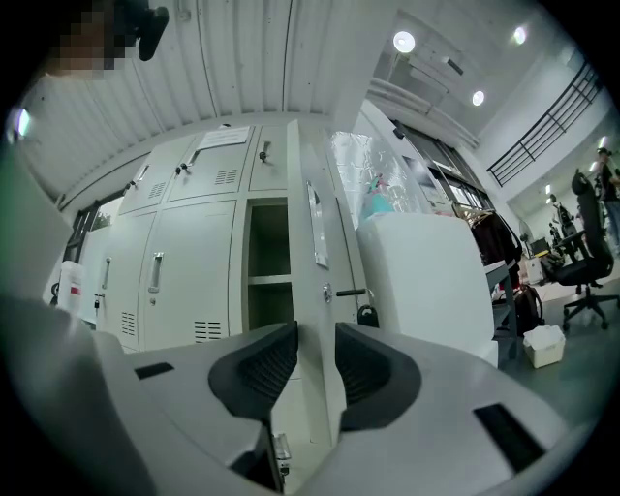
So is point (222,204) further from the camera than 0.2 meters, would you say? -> Yes
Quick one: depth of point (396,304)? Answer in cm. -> 29.1 centimeters.
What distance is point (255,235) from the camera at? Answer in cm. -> The depth is 49.1 centimeters.
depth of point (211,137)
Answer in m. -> Depth: 0.481 meters.
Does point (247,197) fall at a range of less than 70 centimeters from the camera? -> Yes
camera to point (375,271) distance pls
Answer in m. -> About 0.344 meters.
